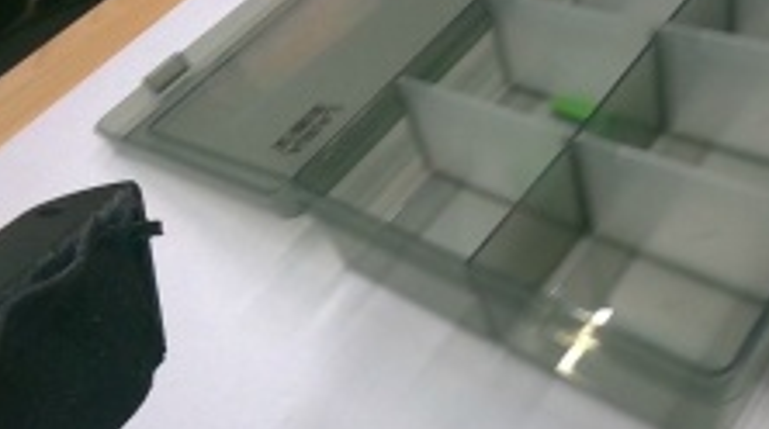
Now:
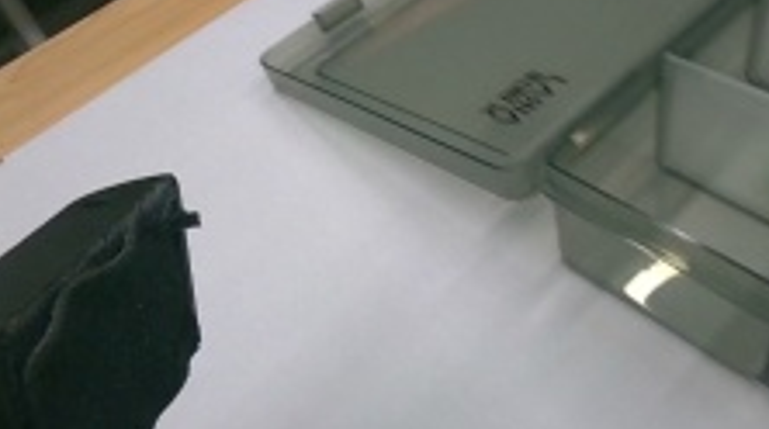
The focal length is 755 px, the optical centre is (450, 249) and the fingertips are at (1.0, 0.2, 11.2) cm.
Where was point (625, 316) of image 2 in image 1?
[396, 303]
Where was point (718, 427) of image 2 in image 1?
[466, 385]
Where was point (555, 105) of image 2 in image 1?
[332, 133]
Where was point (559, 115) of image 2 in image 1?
[320, 143]
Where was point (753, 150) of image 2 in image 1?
[487, 149]
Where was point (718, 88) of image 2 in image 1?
[442, 101]
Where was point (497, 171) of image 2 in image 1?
[270, 198]
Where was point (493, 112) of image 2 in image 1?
[282, 145]
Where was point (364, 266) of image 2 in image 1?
[183, 294]
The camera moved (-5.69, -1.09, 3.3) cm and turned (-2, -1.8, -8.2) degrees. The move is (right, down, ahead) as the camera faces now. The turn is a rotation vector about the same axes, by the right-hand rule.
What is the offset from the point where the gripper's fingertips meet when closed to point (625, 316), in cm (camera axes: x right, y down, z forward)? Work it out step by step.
Match in image 1: (396, 303)
Lens distortion: small
Corrected for the turn = (396, 303) rotated by (2, 1.8, 8.2) degrees = (415, 270)
Disparity in x = 415 - 625 = -210 px
Pixels from centre = 415 - 450 = -35 px
Depth = (focal length · move right - pixels from centre · move ahead) / disparity = (755 · (-5.69) - (-35) · 3.3) / (-210) = (-4295.95 - (-115.5)) / (-210) = -4180.45 / (-210) = 19.9 cm
Right of the camera = (x - centre x) · depth / focal length = (625 - 450) · 19.9 / 755 = 4.6 cm
Down from the camera = (y - centre y) · depth / focal length = (316 - 249) · 19.9 / 755 = 1.8 cm
Offset = (right, down, depth) - fingertips = (4.6, 1.8, 19.9) - (1.0, 0.2, 11.2) = (3.6, 1.6, 8.7) cm
Between the fingers? no
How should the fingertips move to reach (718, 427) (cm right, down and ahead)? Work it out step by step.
Match in image 1: (466, 385)
Lens distortion: small
Corrected for the turn = (466, 385) rotated by (2, 1.8, 8.2) degrees = (472, 361)
Disparity in x = 472 - 718 = -246 px
Pixels from centre = 472 - 450 = 22 px
Depth = (focal length · move right - pixels from centre · move ahead) / disparity = (755 · (-5.69) - 22 · 3.3) / (-246) = (-4295.95 - 72.6) / (-246) = -4368.55 / (-246) = 17.8 cm
Right of the camera = (x - centre x) · depth / focal length = (718 - 450) · 17.8 / 755 = 6.3 cm
Down from the camera = (y - centre y) · depth / focal length = (427 - 249) · 17.8 / 755 = 4.2 cm
Offset = (right, down, depth) - fingertips = (6.3, 4.2, 17.8) - (1.0, 0.2, 11.2) = (5.3, 4.0, 6.6) cm
Between the fingers? no
